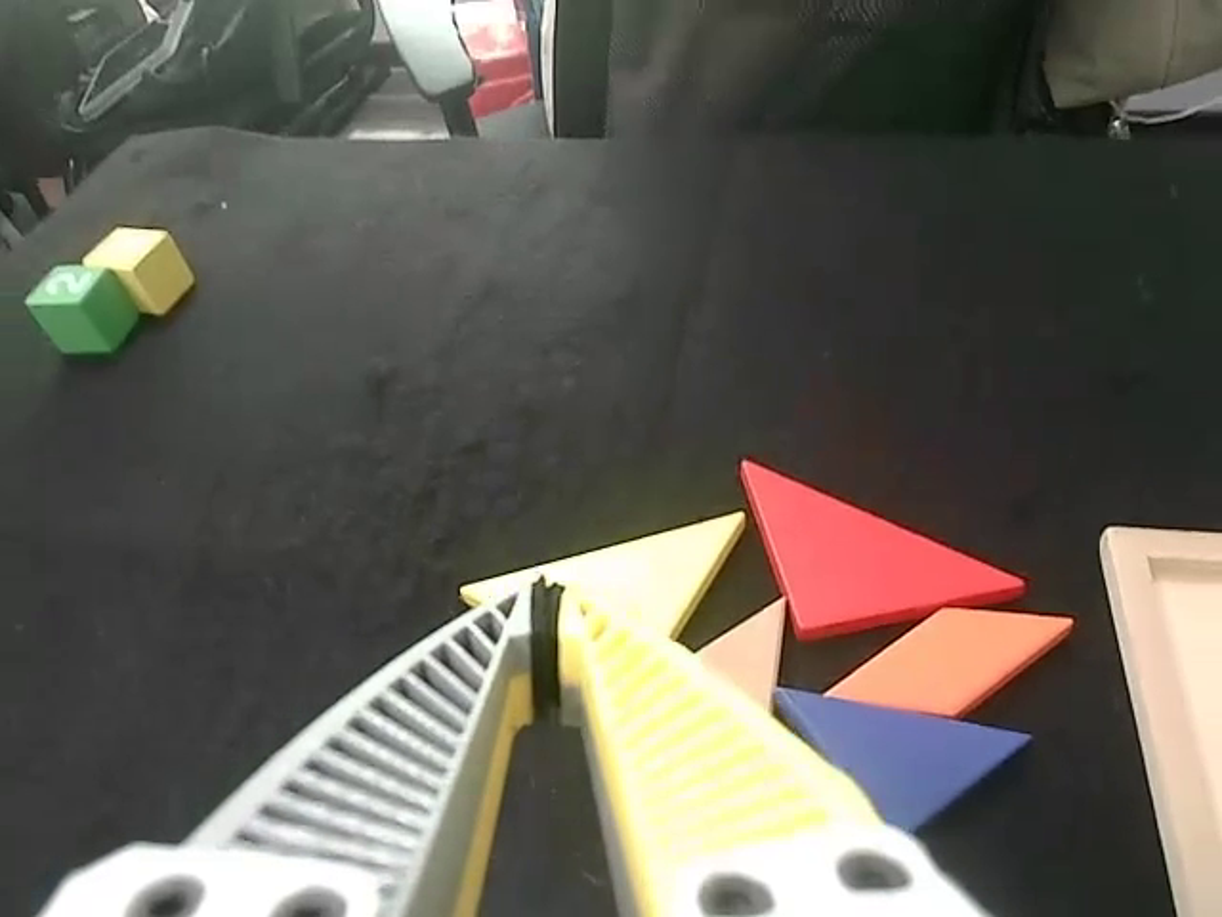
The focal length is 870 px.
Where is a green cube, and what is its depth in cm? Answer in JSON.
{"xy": [83, 312], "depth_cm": 38.4}
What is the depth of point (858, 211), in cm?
39.7
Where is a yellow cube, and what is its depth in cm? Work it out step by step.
Location: (144, 268)
Opposite edges: (126, 287), (170, 234)
Span in pixels = √((170 - 126)² + (287 - 234)²) = 69 px
Physical span ≈ 3.3 cm
Distance = focal length · physical span / span in pixels = 870 · 3.3 / 69 = 41.6 cm
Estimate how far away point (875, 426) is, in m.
0.32
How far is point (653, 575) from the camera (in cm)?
28.2
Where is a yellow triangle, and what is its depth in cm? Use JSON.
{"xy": [621, 575], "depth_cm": 28.4}
